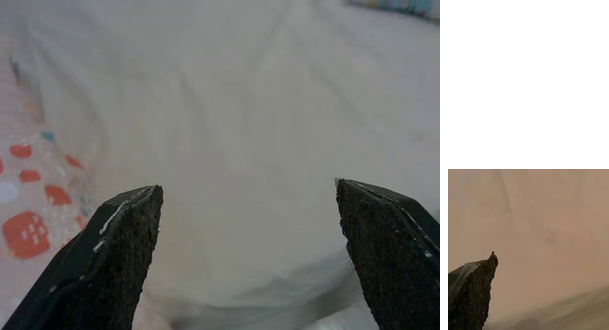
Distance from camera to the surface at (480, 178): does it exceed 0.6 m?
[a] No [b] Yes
[a] No
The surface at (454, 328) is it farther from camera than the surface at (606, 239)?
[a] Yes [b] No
[b] No
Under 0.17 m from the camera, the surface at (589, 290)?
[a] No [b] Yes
[a] No
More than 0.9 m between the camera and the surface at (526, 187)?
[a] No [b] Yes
[a] No
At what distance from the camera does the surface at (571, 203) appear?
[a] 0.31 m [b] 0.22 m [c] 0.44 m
[c] 0.44 m
